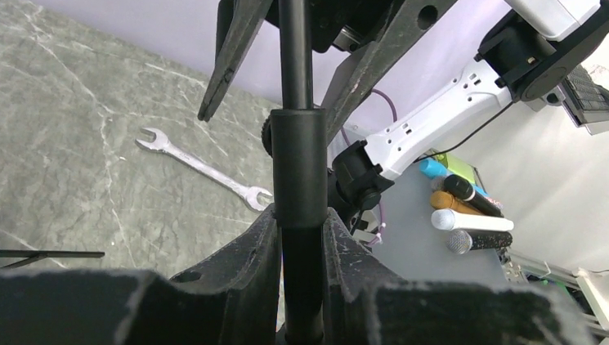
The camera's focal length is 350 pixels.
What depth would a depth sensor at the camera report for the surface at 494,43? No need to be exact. Depth: 43cm.
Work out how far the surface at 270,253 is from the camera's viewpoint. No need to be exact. Approximately 10cm.
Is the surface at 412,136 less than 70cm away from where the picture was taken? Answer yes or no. yes
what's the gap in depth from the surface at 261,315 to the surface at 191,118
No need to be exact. Roughly 53cm.
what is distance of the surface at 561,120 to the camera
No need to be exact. Close to 109cm.
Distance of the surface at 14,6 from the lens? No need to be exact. Around 57cm.
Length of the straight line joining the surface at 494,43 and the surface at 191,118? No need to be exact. My estimate is 47cm.
